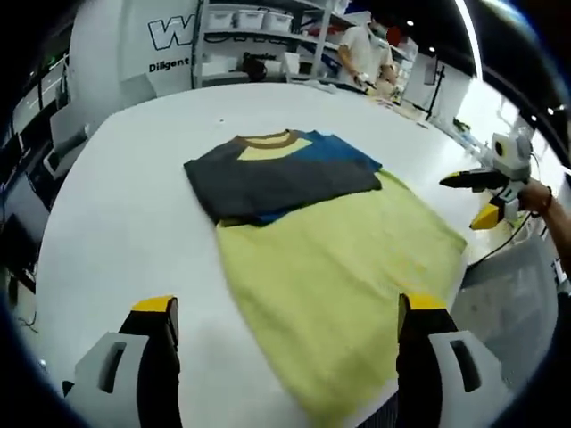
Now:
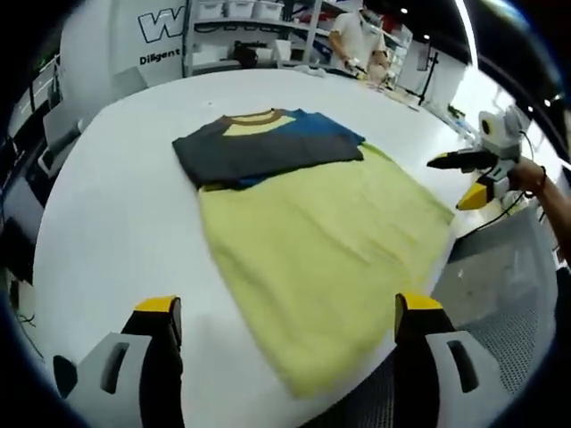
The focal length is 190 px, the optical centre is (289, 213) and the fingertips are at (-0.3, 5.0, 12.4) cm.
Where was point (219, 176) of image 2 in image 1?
[237, 209]
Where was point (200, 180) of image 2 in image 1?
[216, 213]
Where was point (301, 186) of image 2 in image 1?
[320, 220]
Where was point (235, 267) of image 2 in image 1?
[256, 309]
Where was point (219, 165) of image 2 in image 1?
[236, 196]
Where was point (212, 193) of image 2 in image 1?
[231, 229]
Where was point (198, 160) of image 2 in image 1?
[213, 188]
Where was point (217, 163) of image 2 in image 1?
[233, 193]
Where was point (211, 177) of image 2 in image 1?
[229, 211]
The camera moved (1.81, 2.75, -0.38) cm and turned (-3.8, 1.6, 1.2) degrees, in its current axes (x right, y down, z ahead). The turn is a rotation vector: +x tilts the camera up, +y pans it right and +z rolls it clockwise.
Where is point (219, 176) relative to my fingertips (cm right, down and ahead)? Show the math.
In image 1: (237, 209)
Lens distortion: too large to triangulate
Estimated depth: about 22.1 cm
Right of the camera: about -8.6 cm
Down from the camera: about -4.7 cm
From the fingertips = (right, down, depth) - fingertips = (-8.6, -4.7, 22.1) - (-0.3, 5.0, 12.4) = (-8.3, -9.7, 9.7) cm
Would the fingertips close on that exact spot? no
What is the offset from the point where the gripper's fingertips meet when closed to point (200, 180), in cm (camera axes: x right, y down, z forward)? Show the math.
In image 1: (216, 213)
Lens distortion: too large to triangulate
Estimated depth: about 21.3 cm
Right of the camera: about -11.0 cm
Down from the camera: about -4.1 cm
From the fingertips = (right, down, depth) - fingertips = (-11.0, -4.1, 21.3) - (-0.3, 5.0, 12.4) = (-10.7, -9.1, 8.9) cm
Would the fingertips close on that exact spot? no
